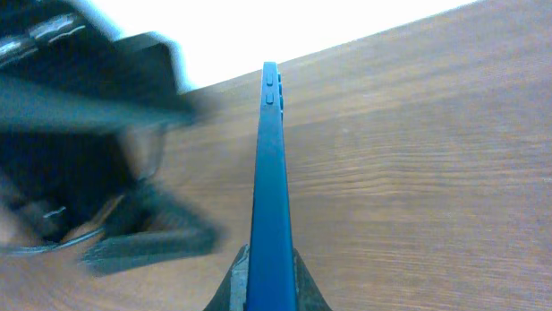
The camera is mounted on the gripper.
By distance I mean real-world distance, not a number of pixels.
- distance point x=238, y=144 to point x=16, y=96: 34.2 centimetres.
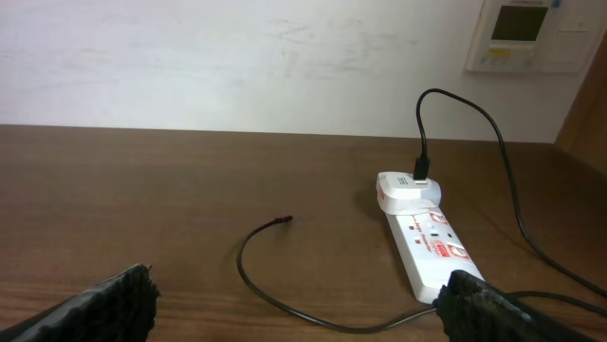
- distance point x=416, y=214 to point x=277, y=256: 16.9 centimetres.
